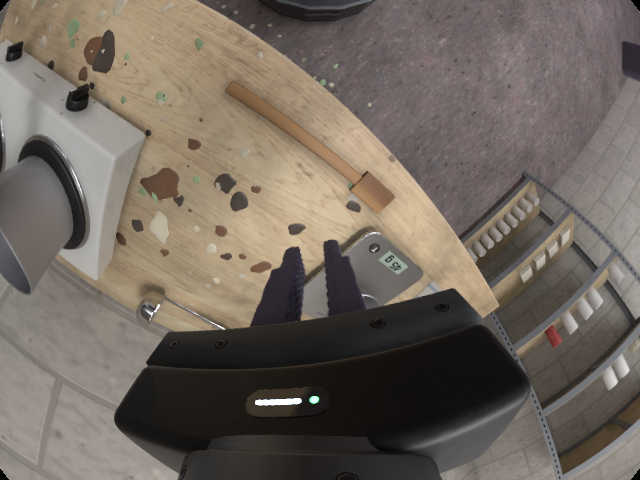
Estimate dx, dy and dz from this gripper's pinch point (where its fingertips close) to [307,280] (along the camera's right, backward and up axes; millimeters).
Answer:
(-18, -229, -58)

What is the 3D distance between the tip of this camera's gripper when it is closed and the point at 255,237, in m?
0.187

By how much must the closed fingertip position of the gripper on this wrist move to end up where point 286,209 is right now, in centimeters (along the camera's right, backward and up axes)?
(-4.2, -13.8, 5.6)

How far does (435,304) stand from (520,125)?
180.5 centimetres

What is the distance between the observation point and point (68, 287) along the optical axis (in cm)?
32.7

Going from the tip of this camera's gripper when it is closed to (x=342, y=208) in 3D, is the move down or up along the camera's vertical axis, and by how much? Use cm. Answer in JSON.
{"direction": "up", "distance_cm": 5.8}

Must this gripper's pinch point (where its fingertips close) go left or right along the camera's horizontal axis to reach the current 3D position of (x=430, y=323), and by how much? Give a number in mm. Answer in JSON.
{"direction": "right", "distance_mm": 36}

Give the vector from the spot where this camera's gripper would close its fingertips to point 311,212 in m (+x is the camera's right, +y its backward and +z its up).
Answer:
(-0.007, -0.145, 0.052)

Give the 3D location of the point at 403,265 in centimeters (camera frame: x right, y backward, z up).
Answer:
(14.4, -38.9, -4.4)

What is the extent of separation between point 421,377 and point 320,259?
34.4cm

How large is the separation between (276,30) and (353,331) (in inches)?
46.54

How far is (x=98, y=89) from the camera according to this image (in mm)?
170

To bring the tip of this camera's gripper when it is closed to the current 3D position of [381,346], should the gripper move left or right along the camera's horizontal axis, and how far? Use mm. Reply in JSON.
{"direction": "right", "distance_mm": 21}

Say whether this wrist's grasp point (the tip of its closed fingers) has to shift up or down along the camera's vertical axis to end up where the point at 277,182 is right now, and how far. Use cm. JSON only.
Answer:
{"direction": "up", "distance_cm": 8.8}

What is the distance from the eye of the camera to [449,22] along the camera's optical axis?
70.3cm

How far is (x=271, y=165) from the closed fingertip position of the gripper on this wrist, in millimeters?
155

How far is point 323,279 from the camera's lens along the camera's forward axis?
390 mm

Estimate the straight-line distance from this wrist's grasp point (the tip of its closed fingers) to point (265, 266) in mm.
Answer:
219

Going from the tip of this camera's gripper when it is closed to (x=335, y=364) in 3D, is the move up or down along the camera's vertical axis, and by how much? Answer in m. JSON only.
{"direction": "down", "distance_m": 0.017}

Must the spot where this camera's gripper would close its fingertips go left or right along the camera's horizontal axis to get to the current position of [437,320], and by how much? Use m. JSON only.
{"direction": "right", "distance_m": 0.038}
